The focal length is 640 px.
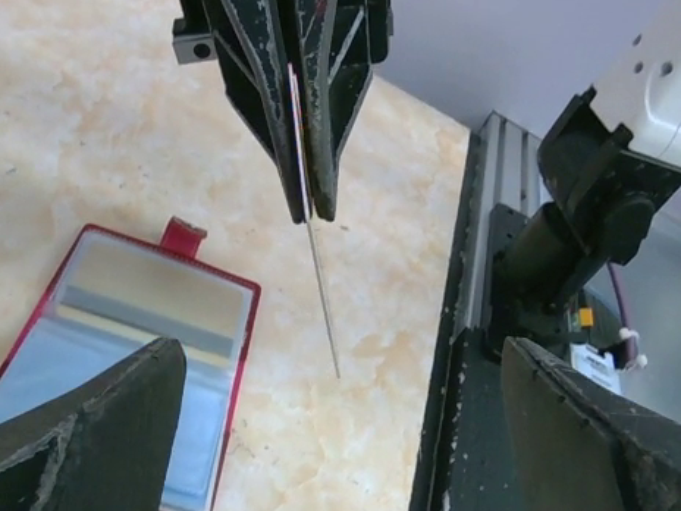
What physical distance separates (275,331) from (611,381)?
26.4 cm

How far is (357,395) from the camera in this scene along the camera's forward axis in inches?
13.94

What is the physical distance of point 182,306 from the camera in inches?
12.81

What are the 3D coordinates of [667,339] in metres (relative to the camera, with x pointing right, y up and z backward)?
(0.284, -0.074, -0.549)

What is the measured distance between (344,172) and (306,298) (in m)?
0.157

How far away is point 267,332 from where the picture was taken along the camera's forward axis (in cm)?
35.6

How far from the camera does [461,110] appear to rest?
30.19 inches

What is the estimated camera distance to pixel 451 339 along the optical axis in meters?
0.427

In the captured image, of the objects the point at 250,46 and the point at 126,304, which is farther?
the point at 126,304

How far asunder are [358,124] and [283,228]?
19.5cm

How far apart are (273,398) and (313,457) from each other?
0.119 ft

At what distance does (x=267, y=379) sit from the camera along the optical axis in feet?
1.094

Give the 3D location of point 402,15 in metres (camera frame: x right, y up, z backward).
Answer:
(0.070, 0.270, -0.720)

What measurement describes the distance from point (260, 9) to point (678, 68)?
0.285 metres

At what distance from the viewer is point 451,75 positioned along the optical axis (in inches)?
29.33

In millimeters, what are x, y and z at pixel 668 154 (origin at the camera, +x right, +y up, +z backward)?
(201, 62, -389)

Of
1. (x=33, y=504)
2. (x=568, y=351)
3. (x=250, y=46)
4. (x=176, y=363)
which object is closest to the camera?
(x=33, y=504)

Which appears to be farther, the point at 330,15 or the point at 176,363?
the point at 330,15

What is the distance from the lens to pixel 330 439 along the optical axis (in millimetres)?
324

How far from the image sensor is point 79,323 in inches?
11.58

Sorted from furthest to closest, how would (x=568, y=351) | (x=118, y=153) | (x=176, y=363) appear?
(x=568, y=351) > (x=118, y=153) > (x=176, y=363)

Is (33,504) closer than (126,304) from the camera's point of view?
Yes

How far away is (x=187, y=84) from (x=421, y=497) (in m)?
0.354
